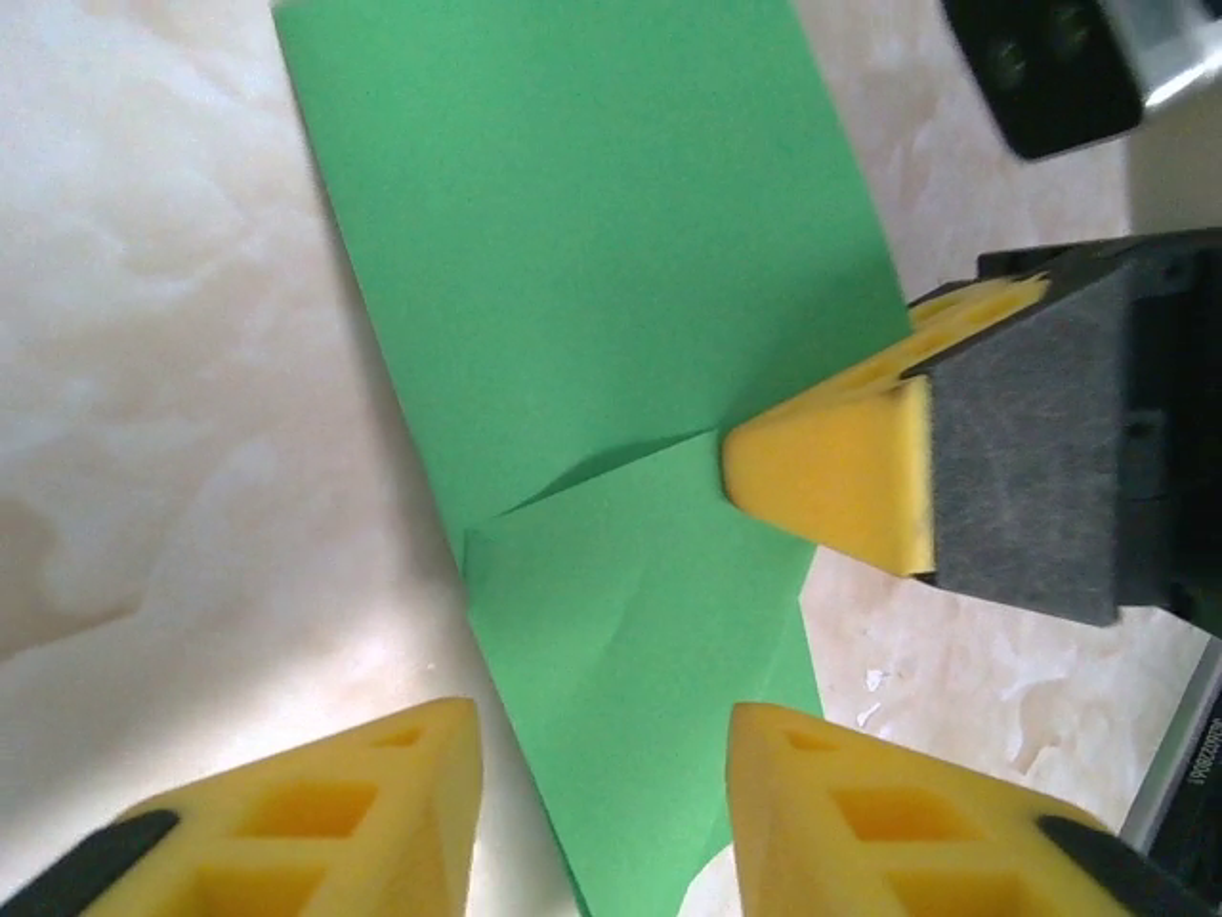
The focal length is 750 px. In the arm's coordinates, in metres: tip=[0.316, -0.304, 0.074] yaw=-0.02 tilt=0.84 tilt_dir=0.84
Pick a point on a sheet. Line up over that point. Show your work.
Sheet: pixel (592, 285)
Spot straight below the gripper: (418, 681)
Error right in the image: about 0.023 m
Error up in the image: about 0.076 m
Image right, in the arm's axes = (cos(yaw), sin(yaw)) = (cos(-0.02), sin(-0.02)) = (1.000, -0.020)
Image up, in the arm's axes = (-sin(yaw), cos(yaw)) = (0.020, 1.000)
Move = error right * image right + error up * image up = 0.023 * (1.000, -0.020) + 0.076 * (0.020, 1.000) = (0.025, 0.076) m
Goal = tip + move = (0.316, -0.304) + (0.025, 0.076) = (0.341, -0.228) m
Distance to move = sqrt(0.025^2 + 0.076^2) = 0.080 m
Lined up before the move (within 0.02 m)? 0.080 >= 0.02, so no
